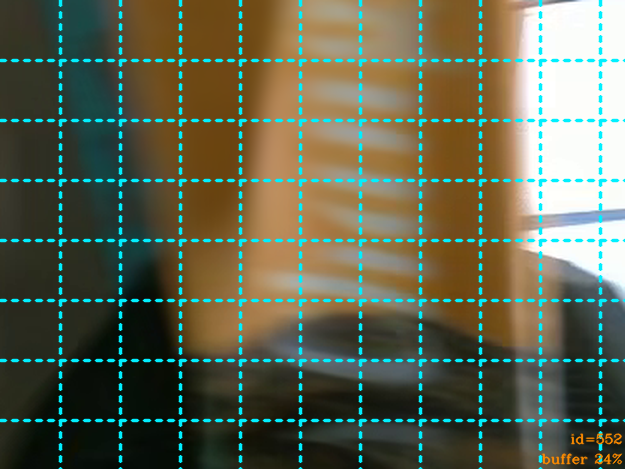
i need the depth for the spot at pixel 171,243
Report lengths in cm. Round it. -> About 7 centimetres from the camera.
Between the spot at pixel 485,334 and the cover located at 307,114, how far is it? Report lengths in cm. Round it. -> About 3 centimetres, straight-line.
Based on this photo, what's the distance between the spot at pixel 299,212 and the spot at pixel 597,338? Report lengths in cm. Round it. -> Looks like 3 centimetres.
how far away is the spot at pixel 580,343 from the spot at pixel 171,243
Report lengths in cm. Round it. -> approx 4 centimetres
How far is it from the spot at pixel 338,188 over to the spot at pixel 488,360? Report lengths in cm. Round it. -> Straight line: 2 centimetres.
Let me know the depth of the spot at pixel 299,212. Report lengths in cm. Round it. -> The spot at pixel 299,212 sits about 7 centimetres away.
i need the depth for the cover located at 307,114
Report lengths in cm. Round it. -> Estimated at 6 centimetres.
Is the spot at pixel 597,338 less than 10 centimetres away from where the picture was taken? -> yes
